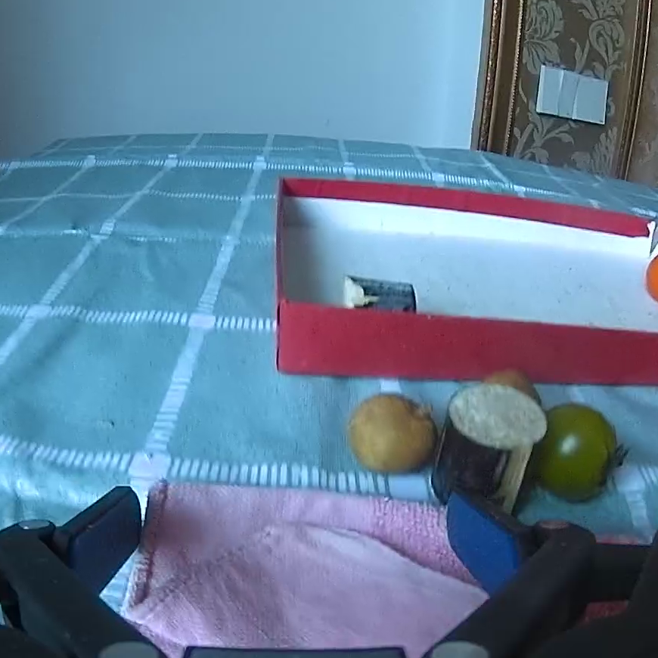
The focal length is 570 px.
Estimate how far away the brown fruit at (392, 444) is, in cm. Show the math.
Physical size ~ 2.8 cm
Edges: (392, 393), (392, 474)
Size in the image = 474 - 393 = 81 px
Depth = focal length * physical size / size in the image = 570 * 2.8 / 81 = 19.7 cm
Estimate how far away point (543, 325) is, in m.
0.223
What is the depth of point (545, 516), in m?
0.177
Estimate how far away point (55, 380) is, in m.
0.229
